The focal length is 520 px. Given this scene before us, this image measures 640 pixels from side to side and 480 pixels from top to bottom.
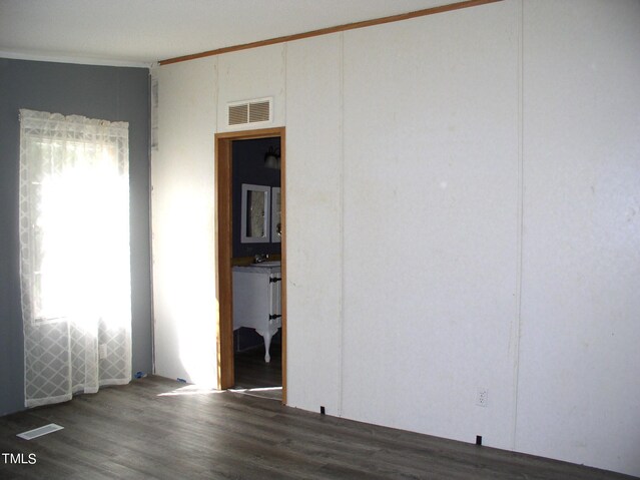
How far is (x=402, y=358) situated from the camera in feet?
12.3

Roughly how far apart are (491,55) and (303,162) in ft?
5.09

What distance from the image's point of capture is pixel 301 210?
416cm

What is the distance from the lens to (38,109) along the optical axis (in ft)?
13.8

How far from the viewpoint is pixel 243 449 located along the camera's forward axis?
11.2 ft

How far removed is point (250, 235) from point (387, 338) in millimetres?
2705

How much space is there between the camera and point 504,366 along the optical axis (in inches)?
133

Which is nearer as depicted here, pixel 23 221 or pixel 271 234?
pixel 23 221

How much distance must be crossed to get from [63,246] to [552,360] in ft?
12.3

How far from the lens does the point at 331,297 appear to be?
4.02m

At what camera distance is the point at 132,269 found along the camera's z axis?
491cm

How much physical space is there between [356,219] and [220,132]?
1.53 metres

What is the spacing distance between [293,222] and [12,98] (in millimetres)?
2364

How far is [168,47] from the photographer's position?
14.4ft

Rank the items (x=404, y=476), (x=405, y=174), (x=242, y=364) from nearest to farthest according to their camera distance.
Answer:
1. (x=404, y=476)
2. (x=405, y=174)
3. (x=242, y=364)

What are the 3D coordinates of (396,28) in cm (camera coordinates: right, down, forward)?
(54, -150, 371)

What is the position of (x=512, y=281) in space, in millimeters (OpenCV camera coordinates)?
(1232, 263, 3356)

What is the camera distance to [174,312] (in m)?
4.91

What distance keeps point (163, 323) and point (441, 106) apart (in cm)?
321

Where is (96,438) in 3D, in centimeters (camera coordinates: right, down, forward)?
(-153, 136, 360)

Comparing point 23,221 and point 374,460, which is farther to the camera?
point 23,221

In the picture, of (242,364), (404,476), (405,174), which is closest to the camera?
(404,476)
